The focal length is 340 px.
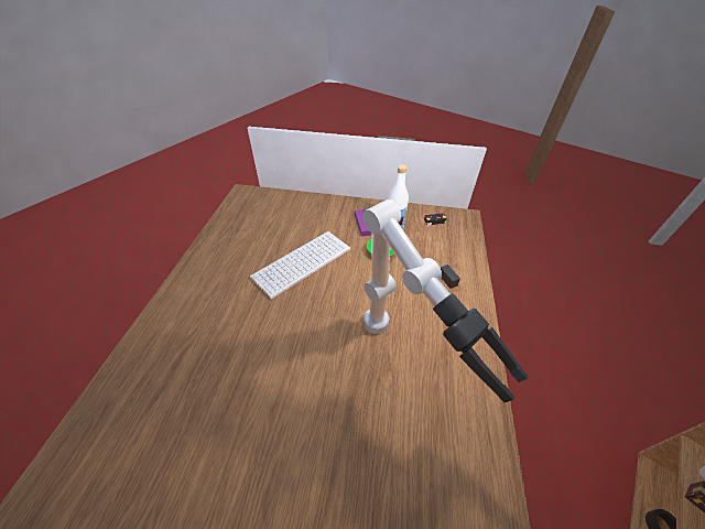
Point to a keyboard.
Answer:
(299, 265)

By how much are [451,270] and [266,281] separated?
642 millimetres

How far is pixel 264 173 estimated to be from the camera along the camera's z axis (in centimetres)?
184.1

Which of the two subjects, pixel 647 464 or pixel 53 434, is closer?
pixel 53 434

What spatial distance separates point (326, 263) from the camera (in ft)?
4.040

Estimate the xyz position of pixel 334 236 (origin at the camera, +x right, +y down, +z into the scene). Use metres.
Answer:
(-0.072, -0.111, 1.324)

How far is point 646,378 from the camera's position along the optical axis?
1920mm

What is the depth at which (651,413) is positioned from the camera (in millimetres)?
1783

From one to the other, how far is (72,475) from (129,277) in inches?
75.92

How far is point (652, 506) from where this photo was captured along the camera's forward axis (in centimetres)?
149.1

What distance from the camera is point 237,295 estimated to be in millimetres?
1130

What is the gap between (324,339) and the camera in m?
1.018

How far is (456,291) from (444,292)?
1.517 ft

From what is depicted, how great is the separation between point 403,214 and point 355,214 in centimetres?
24.9

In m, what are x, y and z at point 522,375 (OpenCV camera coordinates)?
(0.353, 0.229, 0.696)

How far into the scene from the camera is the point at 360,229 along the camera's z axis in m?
1.342

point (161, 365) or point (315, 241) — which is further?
point (315, 241)

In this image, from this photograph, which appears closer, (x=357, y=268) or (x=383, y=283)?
(x=383, y=283)
